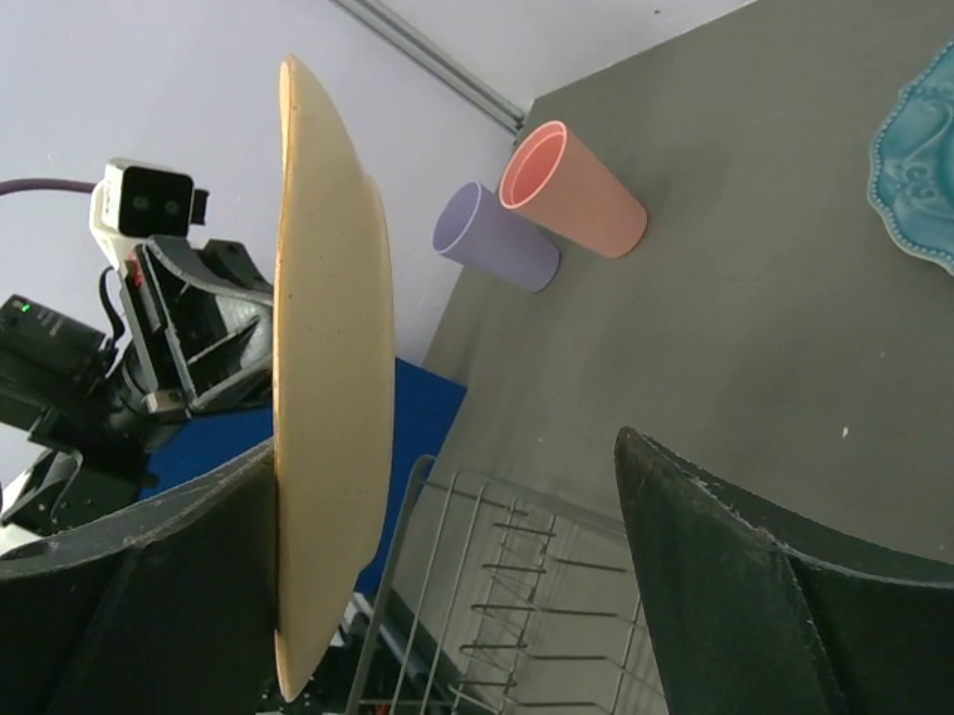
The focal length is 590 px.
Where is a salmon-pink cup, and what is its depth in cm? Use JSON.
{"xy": [555, 182], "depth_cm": 49.5}
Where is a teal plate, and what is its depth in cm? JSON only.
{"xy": [913, 148], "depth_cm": 36.3}
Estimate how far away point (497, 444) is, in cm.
62.9
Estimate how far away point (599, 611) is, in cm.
44.1
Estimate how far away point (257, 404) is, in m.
0.322
